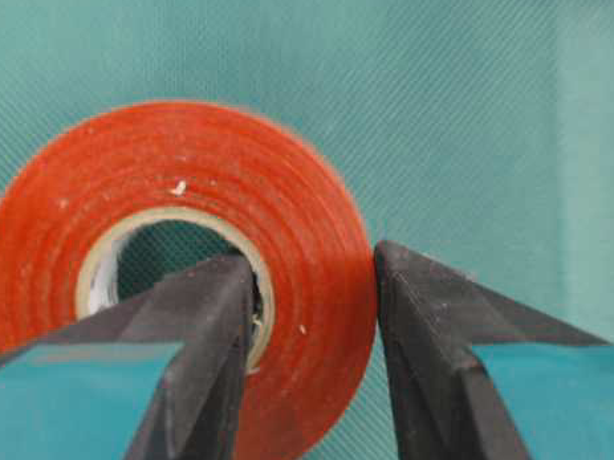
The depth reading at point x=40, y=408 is eight centimetres.
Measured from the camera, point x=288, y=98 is nineteen centimetres away.
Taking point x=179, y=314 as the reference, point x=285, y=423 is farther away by four centimetres.
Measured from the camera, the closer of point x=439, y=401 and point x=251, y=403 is point x=439, y=401.
